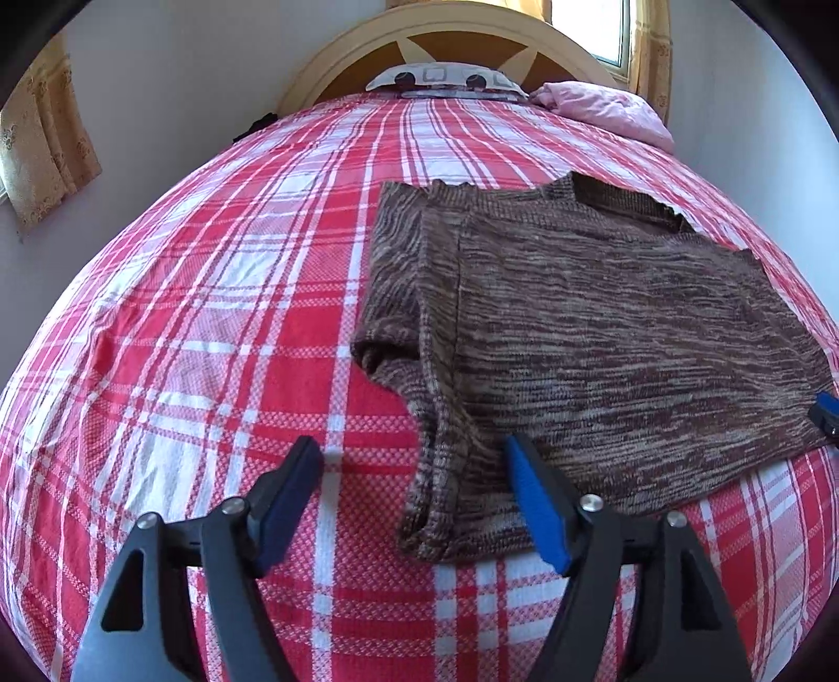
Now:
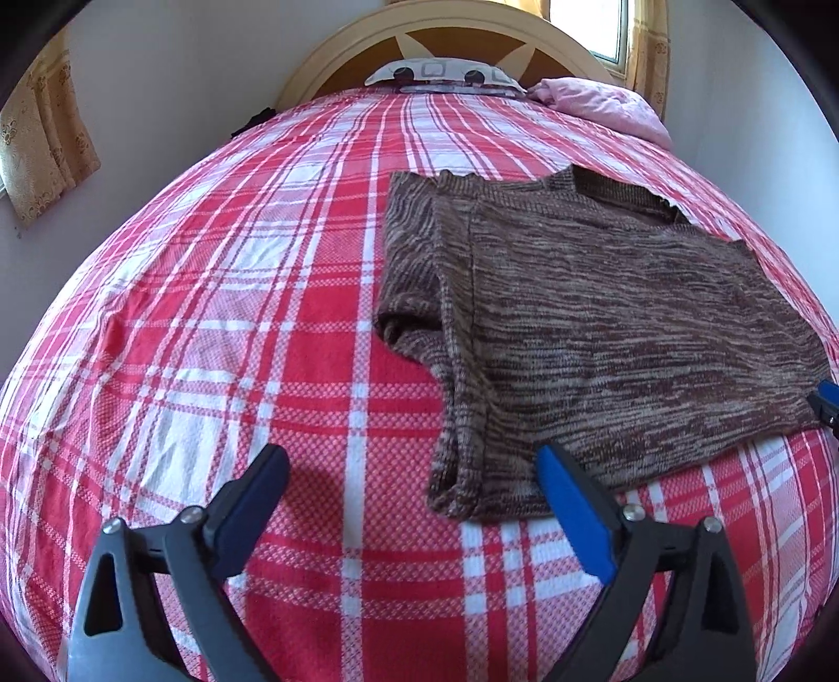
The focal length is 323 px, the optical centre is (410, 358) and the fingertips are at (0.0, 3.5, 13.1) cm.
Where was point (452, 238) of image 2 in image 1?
[438, 256]
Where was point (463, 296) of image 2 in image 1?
[446, 323]
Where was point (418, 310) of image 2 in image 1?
[397, 338]
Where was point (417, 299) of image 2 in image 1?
[396, 326]
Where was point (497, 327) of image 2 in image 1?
[481, 356]
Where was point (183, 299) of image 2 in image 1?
[169, 317]
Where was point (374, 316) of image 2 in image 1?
[352, 343]
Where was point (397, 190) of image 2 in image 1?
[386, 202]
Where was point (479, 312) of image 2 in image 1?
[462, 340]
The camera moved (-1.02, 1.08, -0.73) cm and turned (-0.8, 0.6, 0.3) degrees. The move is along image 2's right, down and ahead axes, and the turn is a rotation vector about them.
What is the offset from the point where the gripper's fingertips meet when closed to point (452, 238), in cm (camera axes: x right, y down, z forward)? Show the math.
In image 1: (438, 256)
Lens distortion: too large to triangulate
Estimated depth ≈ 17.4 cm
Right of the camera ≈ 2.4 cm
Down from the camera ≈ -6.8 cm
From the fingertips = (right, down, depth) − fingertips = (2.4, -6.8, 17.4) − (0.0, 3.5, 13.1) = (2.4, -10.3, 4.3) cm
Would closing now pinch that exact spot? no
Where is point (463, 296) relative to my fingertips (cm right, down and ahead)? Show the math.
In image 1: (446, 323)
Lens distortion: small
With the camera's turn undone = (446, 323) rotated by (0.8, -0.6, -0.3) degrees = (442, 318)
Shift in y = 318 − 296 = 22 px
Pixels from centre = 318 − 358 = -40 px
Depth = (focal length × move down − pixels from centre × move ahead) / shift = (323 × 1.08 − (-40) × (-0.73)) / 22 = (348.84 − 29.2) / 22 = 319.64 / 22 = 14.5 cm
Right of the camera ≈ 2.5 cm
Down from the camera ≈ -2.9 cm
From the fingertips = (right, down, depth) − fingertips = (2.5, -2.9, 14.5) − (0.0, 3.5, 13.1) = (2.5, -6.4, 1.4) cm
Would closing now pinch that exact spot? no
